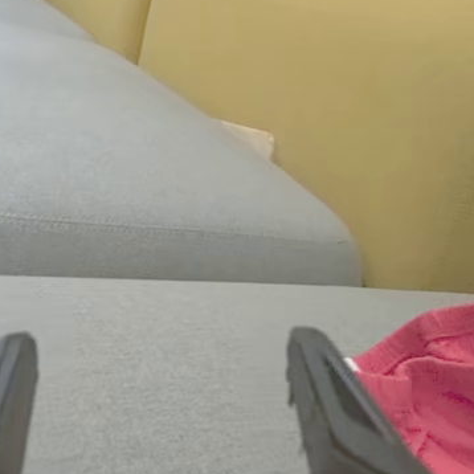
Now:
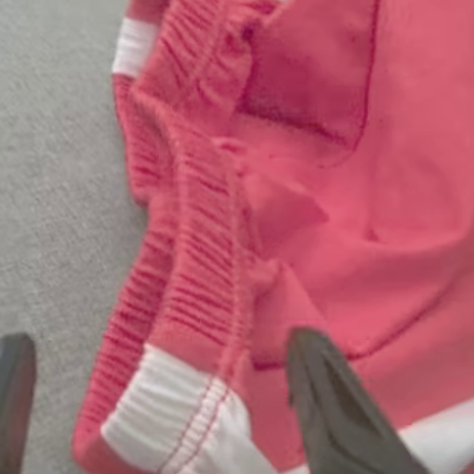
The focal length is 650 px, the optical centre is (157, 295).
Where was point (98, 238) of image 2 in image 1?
out of view
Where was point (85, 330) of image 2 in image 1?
out of view
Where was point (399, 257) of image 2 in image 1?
out of view
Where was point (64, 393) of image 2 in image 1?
out of view
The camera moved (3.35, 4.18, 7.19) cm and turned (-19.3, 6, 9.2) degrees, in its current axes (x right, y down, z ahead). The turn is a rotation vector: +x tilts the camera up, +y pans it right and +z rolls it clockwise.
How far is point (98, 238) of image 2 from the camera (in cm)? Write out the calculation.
Match in image 1: out of view, so can't triangulate
Depth ≈ 19.1 cm
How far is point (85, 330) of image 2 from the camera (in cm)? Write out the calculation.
Match in image 1: out of view, so can't triangulate
Depth ≈ 16.9 cm
